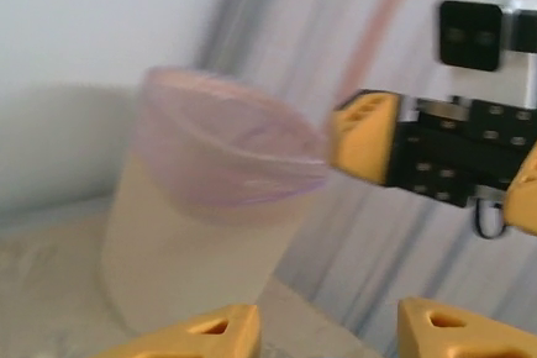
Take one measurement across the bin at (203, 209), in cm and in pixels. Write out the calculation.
Actual span ≈ 23.9 cm
Edges: (117, 189), (294, 232)
Apparent span = √((294 − 117)² + (232 − 189)²) = 182 px
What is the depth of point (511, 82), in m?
0.285
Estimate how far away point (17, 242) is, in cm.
67.9
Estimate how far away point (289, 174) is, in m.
0.557
